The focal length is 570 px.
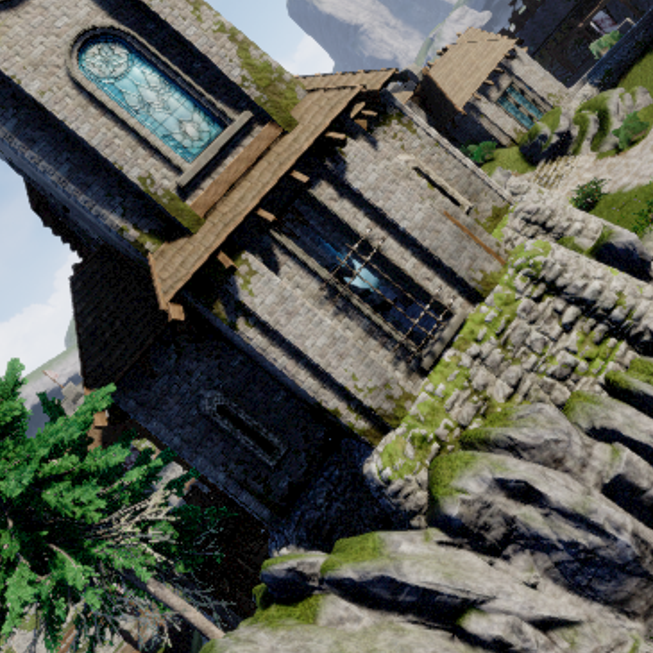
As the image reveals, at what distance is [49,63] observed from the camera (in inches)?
494

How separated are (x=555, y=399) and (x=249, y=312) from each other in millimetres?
7305

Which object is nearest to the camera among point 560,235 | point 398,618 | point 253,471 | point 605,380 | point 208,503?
point 398,618

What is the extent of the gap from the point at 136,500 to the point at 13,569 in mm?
5813

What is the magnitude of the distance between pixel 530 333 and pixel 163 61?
10.9 metres

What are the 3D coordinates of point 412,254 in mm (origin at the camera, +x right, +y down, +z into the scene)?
(2119, -1843, 13897)

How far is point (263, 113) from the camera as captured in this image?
1334cm

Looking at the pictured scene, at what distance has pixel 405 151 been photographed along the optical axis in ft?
56.8

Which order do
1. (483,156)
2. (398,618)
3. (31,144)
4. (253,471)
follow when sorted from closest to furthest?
(398,618) → (31,144) → (253,471) → (483,156)

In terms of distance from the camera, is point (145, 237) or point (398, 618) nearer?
point (398, 618)

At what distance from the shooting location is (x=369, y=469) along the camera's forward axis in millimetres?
13096

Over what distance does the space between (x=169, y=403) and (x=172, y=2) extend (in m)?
10.2

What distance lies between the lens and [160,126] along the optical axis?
42.7 feet

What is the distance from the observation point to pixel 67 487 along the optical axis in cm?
1064

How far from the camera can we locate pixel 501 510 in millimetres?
11531

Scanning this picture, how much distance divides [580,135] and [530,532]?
24941 millimetres

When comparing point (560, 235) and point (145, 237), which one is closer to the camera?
point (145, 237)

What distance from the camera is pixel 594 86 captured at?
122 ft

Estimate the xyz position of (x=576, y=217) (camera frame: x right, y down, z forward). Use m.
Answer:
(7.76, -3.47, 17.26)

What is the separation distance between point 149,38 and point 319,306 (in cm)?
762

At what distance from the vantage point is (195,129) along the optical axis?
13.2 meters

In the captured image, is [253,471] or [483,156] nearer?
[253,471]

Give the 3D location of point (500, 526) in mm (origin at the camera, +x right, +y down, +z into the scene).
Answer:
(3356, 3744, 11582)
